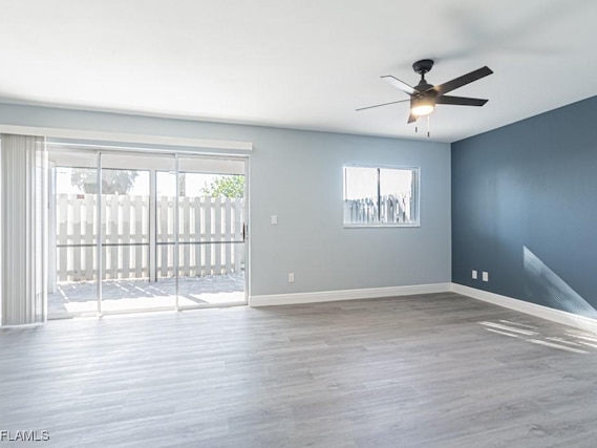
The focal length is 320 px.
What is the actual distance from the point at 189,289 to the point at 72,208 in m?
1.84

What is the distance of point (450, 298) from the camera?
4.93 m

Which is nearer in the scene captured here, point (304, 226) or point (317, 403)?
point (317, 403)

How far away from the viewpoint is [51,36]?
7.96 ft

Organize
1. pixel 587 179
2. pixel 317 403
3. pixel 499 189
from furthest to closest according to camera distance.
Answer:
pixel 499 189 > pixel 587 179 > pixel 317 403

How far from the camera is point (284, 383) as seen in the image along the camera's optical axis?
2379mm

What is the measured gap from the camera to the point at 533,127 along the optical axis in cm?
405

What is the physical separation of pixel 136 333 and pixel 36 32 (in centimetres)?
279

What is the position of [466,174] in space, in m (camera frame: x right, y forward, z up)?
(2.76, 5.19, 0.81)

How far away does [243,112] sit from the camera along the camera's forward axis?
4048 mm

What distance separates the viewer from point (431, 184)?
5397 mm

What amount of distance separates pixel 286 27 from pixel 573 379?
333cm

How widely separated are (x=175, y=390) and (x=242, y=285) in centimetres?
250

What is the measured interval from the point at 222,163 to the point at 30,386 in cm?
316

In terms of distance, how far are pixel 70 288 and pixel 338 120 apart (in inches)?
168

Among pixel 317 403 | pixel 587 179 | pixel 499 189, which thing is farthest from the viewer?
pixel 499 189

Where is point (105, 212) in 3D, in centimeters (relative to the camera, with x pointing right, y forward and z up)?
(-261, 449, 16)

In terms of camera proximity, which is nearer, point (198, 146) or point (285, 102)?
point (285, 102)

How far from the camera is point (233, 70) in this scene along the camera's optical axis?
2.93 metres

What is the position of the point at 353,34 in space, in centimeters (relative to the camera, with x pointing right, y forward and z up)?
(40, 232, 137)

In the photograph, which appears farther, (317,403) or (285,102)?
(285,102)

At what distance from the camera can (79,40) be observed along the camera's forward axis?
2471mm

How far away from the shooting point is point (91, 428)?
1.91 m
